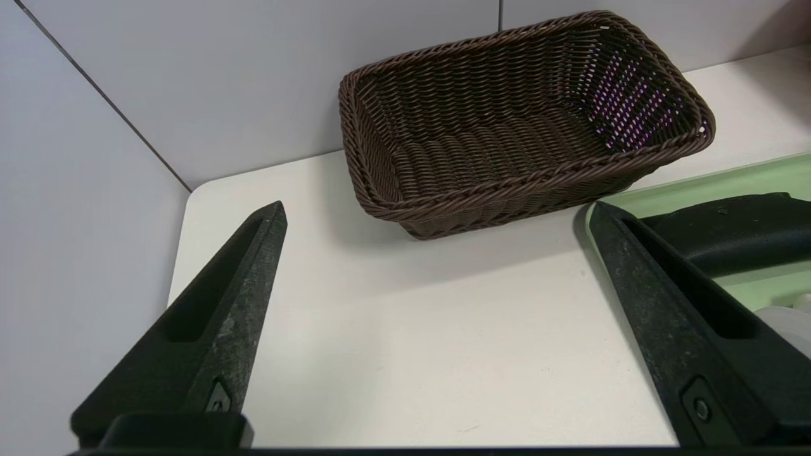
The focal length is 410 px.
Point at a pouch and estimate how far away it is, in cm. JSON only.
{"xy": [728, 231], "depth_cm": 33.2}
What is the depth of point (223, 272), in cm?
8.8
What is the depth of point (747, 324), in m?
0.076
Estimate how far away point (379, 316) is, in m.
0.381
